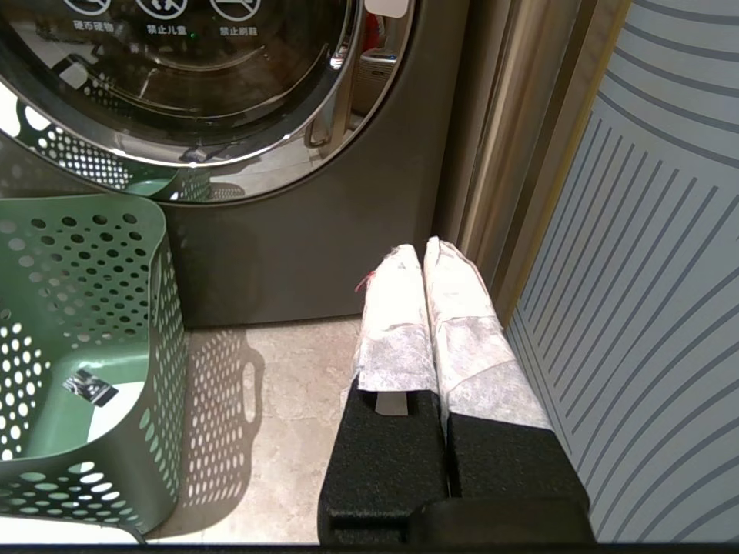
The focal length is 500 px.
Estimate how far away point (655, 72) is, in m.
0.25
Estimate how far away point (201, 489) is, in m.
0.70
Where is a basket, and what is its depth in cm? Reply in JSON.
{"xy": [78, 255], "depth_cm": 70.8}
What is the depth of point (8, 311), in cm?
70.5
